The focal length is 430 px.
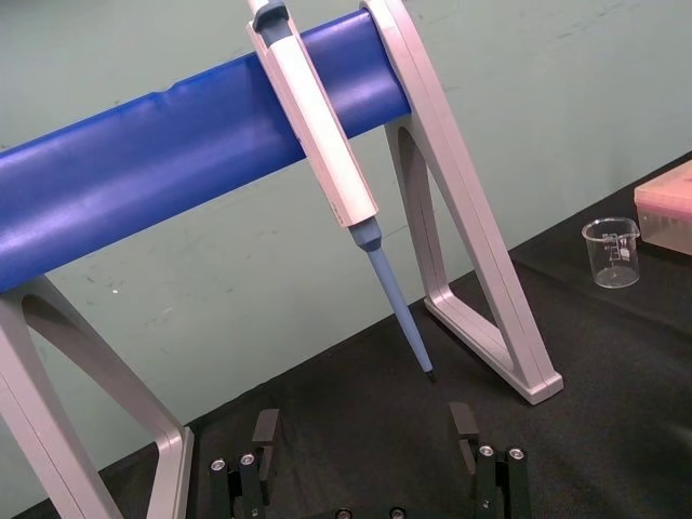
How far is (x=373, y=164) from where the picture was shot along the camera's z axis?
69.8 cm

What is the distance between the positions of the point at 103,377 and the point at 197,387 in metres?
0.399

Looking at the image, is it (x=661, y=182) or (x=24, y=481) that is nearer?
(x=661, y=182)

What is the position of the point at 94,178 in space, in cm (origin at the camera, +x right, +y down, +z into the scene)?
(-14.1, -4.5, 23.6)

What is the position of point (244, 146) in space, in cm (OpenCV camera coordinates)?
(-6.0, -6.5, 24.6)

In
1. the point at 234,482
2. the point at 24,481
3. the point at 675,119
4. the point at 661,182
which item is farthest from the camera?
the point at 675,119

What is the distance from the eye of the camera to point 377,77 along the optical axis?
0.254m

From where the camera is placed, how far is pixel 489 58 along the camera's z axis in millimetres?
704

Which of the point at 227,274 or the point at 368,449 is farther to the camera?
the point at 227,274

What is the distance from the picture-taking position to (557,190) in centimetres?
81.4

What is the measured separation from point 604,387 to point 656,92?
80.8cm

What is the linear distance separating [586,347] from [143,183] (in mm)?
310

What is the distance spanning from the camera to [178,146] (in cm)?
24.0

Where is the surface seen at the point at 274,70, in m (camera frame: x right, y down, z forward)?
(-0.039, -0.097, 0.219)

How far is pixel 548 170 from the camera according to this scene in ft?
2.616

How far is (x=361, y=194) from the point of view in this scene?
219mm

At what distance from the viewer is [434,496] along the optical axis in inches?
9.87

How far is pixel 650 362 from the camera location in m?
0.268

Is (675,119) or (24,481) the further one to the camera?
(675,119)

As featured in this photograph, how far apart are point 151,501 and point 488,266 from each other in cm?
31.6

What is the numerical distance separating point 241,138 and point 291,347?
1.773 feet

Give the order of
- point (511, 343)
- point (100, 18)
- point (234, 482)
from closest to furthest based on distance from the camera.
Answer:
point (234, 482), point (511, 343), point (100, 18)

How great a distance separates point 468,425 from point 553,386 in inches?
5.75
